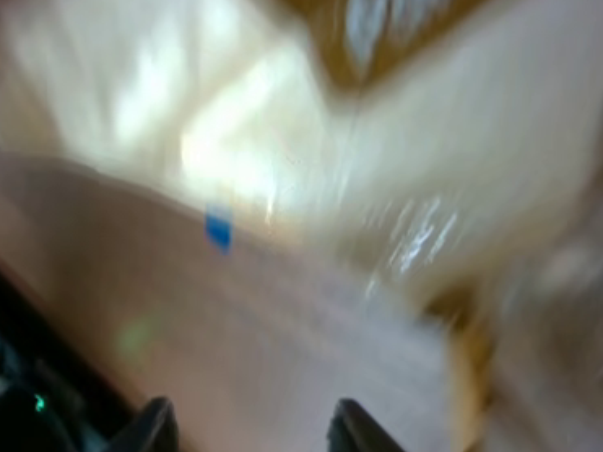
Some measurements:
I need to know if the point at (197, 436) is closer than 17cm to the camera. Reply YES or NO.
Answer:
NO
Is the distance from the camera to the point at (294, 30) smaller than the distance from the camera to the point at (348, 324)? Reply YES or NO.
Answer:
YES
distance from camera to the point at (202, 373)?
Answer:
About 25.6cm
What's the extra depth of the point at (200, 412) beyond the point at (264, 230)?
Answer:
About 8.0cm
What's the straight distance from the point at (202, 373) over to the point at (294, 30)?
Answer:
About 17.2cm
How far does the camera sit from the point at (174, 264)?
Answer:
About 23.2cm
